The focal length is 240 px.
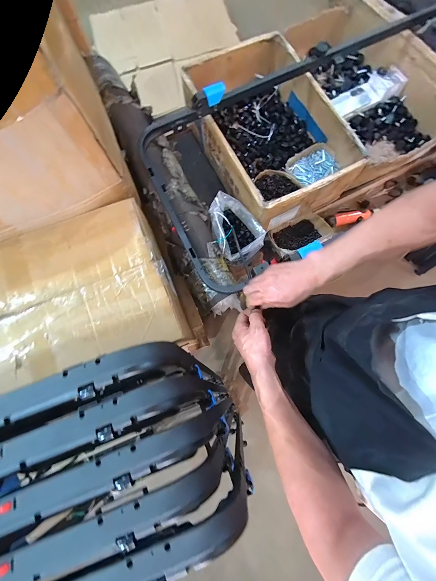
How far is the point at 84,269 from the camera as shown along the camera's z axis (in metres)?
0.51

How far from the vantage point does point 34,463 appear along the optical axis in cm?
33.1

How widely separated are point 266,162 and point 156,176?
0.41 m

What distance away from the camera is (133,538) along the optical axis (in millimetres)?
314

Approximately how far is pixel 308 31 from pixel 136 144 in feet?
2.79

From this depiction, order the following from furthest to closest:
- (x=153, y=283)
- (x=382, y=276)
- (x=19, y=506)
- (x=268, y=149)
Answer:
(x=382, y=276) → (x=268, y=149) → (x=153, y=283) → (x=19, y=506)

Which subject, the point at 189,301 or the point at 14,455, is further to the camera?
the point at 189,301

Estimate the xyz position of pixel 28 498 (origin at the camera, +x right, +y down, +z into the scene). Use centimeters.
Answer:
(-25.5, 28.0, 32.6)

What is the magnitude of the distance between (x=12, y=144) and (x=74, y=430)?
0.43m

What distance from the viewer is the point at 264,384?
0.43 metres

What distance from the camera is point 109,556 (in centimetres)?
31.0

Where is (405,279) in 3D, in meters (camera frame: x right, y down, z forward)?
(1.090, -0.063, 1.408)

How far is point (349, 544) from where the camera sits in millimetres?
284

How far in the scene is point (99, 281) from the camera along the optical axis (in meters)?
0.50

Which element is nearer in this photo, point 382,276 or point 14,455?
point 14,455

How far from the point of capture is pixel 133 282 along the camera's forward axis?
49.6 centimetres

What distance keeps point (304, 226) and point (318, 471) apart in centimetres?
65.7

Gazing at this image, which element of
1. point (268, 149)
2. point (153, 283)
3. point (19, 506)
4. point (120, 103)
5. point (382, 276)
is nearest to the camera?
point (19, 506)

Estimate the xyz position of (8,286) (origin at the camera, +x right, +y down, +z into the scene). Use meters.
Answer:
(-0.441, -0.008, 0.511)

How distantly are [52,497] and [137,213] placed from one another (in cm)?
50.1

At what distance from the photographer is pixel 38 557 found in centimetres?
31.0

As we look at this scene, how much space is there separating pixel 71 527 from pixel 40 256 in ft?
1.56

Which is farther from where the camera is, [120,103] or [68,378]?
[120,103]
